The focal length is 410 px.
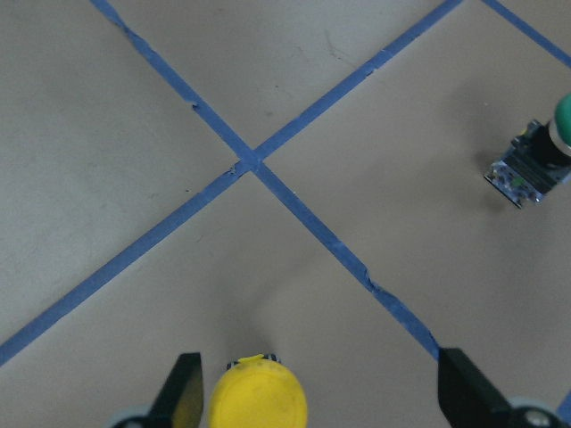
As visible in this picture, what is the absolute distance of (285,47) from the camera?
0.31m

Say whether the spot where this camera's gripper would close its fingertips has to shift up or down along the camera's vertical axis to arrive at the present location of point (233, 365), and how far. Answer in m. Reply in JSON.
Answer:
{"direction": "down", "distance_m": 0.024}

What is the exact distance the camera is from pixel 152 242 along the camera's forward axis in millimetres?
257

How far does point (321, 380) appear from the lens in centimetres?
23.3

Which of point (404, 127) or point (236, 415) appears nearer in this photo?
point (236, 415)

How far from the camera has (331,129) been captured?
0.29 meters

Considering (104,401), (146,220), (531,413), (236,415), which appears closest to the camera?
(531,413)

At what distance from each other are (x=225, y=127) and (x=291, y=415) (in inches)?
7.55

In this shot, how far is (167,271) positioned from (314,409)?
11.7 cm

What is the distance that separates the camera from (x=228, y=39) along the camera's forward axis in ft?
1.02

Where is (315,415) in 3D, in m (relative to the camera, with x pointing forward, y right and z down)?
(0.227, 0.014, 0.112)

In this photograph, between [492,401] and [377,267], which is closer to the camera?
[492,401]

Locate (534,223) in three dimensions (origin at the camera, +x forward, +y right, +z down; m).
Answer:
(0.270, 0.160, 0.008)

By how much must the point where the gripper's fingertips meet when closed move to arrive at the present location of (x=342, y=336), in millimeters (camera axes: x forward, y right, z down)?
(82, 19, 13)

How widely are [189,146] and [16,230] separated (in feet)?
0.39

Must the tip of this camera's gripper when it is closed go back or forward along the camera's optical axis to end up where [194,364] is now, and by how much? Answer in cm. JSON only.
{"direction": "back", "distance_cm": 2.1}

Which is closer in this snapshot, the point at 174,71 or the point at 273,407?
the point at 273,407

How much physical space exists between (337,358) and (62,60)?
28.2cm

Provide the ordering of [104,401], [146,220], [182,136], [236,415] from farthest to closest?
1. [182,136]
2. [146,220]
3. [104,401]
4. [236,415]

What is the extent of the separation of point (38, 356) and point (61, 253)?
6.0 cm

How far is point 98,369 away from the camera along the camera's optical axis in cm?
23.1

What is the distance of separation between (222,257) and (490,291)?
166mm

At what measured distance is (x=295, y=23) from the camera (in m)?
0.32

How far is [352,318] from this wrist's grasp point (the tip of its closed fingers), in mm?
89

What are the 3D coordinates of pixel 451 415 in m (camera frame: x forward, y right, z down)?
(0.137, 0.053, 0.068)

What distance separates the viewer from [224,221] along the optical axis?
263mm

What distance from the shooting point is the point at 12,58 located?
29.9cm
